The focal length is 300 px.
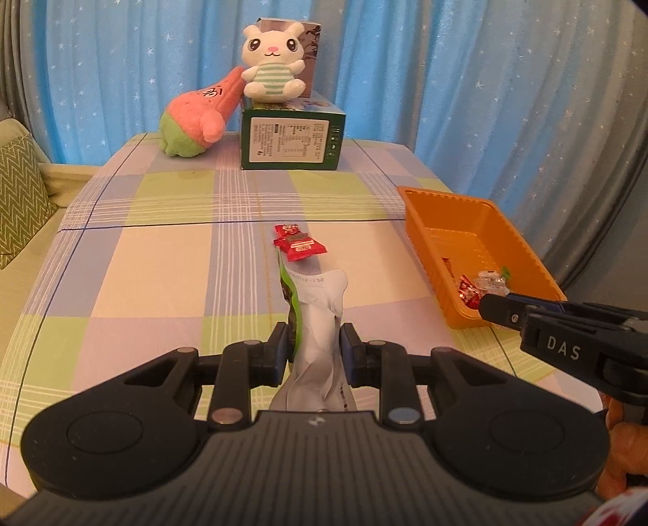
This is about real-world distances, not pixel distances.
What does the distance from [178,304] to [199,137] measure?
0.381 meters

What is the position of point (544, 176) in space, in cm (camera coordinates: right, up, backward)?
(86.4, 30.1, -87.3)

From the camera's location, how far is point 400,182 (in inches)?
24.73

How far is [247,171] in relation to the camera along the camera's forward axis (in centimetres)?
57.1

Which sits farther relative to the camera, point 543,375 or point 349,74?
point 349,74

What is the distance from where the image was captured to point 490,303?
17.4 centimetres

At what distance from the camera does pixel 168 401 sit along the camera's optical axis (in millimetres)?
61

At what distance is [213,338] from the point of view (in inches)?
11.70

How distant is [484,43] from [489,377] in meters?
0.984

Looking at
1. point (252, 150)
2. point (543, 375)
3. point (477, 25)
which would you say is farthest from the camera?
point (477, 25)

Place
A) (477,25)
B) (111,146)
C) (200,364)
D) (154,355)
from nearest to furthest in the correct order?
(200,364) < (154,355) < (477,25) < (111,146)

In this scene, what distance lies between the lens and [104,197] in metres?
0.443

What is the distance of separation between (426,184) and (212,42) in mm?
749

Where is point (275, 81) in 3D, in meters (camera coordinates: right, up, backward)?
(-0.077, 0.328, -0.496)

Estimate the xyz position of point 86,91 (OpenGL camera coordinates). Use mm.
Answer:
(-885, 634, -777)

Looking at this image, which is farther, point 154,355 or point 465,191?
point 465,191

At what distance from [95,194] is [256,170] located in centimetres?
32.3

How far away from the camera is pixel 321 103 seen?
1.936 feet

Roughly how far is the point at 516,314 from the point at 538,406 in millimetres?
115

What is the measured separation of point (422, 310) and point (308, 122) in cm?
39.8

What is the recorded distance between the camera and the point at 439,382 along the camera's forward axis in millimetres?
81

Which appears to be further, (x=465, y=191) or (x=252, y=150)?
(x=465, y=191)

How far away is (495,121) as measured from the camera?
2.513 feet
